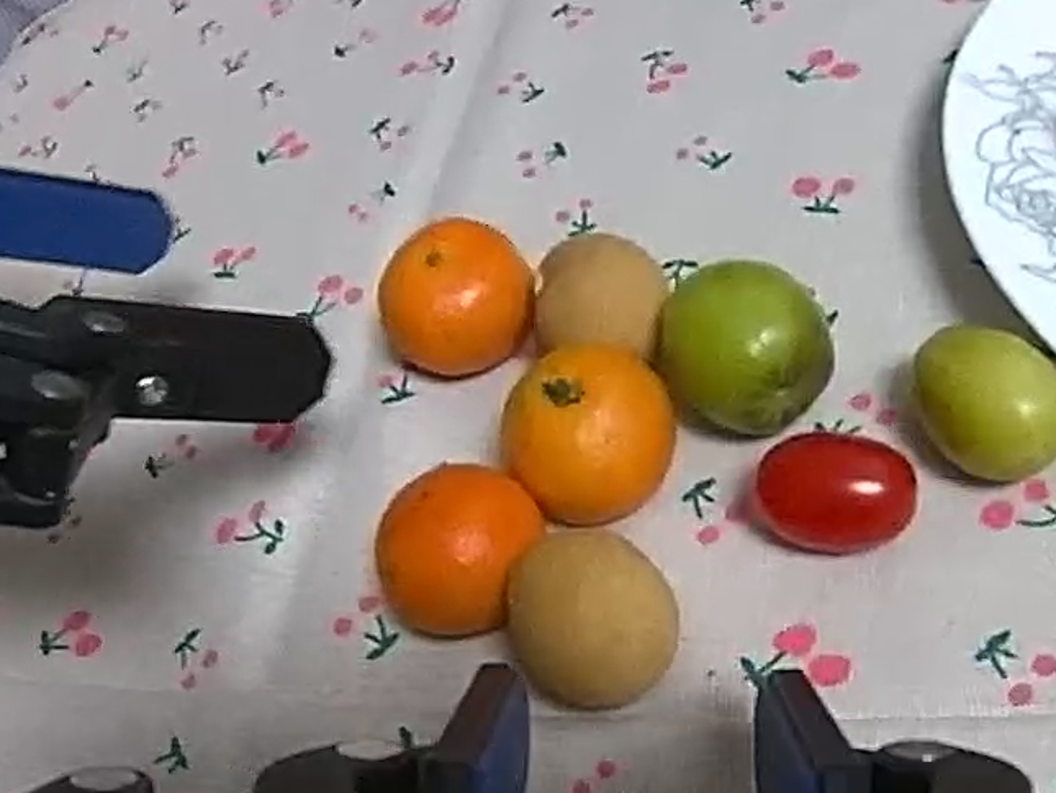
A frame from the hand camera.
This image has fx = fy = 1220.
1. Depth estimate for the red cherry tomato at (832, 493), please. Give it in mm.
196 mm
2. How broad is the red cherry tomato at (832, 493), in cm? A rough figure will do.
3 cm
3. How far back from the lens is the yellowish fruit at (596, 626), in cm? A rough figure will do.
18 cm
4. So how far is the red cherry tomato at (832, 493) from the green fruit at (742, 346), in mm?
32 mm
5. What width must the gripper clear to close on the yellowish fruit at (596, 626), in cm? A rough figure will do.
3 cm
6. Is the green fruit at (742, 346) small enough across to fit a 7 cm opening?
yes
